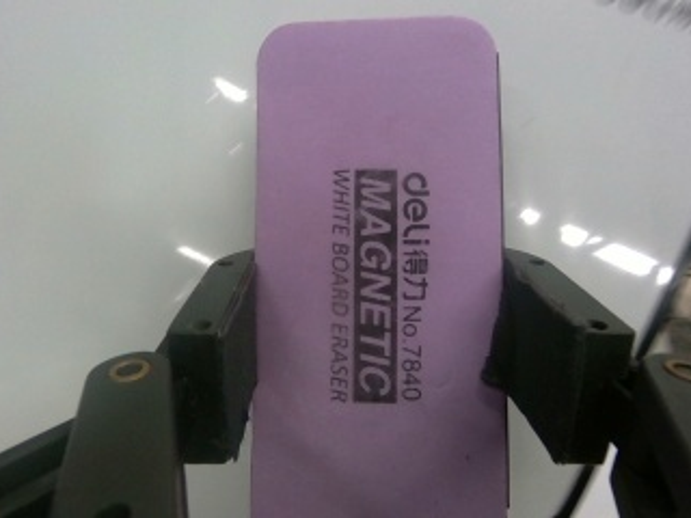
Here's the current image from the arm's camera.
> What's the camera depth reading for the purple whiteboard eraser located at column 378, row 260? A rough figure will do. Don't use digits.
nine centimetres
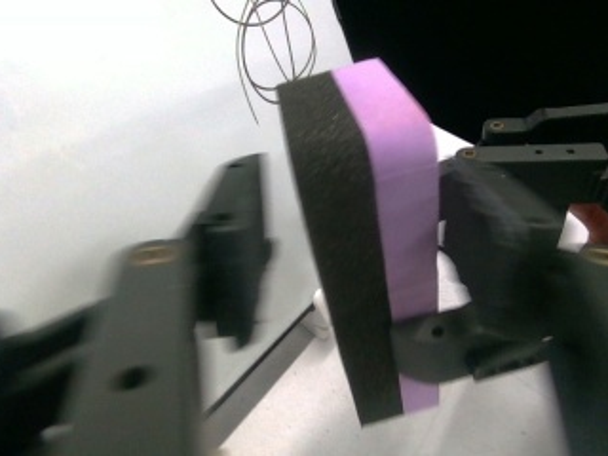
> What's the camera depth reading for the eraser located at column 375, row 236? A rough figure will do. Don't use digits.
nine centimetres
